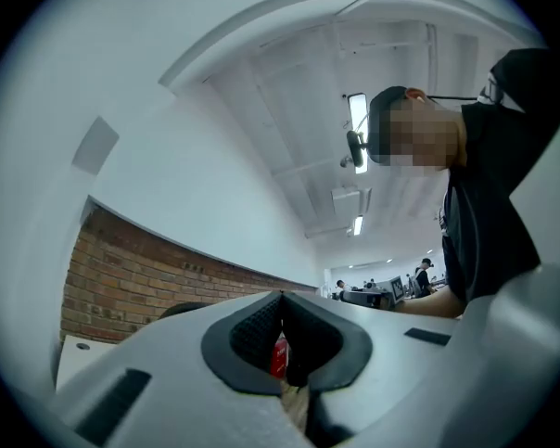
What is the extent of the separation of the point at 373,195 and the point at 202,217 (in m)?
3.783

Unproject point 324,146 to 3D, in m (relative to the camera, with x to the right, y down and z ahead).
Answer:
(0.743, -1.291, 2.078)

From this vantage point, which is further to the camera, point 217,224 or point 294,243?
point 294,243

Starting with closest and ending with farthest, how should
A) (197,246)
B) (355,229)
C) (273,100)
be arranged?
(197,246) → (273,100) → (355,229)

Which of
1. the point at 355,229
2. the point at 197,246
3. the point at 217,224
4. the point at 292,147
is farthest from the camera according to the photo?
the point at 355,229

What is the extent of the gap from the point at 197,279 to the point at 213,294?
21.7cm

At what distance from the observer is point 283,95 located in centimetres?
143.8

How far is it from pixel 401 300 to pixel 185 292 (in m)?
1.214

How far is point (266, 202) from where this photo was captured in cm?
216.1

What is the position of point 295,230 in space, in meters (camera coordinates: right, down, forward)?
(0.361, 0.153, 3.279)

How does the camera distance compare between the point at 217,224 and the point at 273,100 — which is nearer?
the point at 217,224

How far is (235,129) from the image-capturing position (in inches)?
62.76

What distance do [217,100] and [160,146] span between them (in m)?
1.119

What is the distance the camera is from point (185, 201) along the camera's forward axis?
0.893m

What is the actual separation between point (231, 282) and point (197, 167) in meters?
1.119

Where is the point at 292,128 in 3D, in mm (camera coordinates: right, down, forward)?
(186, -1437, 1854)

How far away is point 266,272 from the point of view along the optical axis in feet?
5.967

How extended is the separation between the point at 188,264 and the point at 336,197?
2511 millimetres

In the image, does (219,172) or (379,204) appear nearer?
(219,172)

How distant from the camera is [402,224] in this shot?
4205 millimetres

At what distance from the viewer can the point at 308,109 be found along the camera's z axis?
1.602m

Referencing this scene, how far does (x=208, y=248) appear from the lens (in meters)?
1.037

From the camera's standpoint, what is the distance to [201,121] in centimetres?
105.3
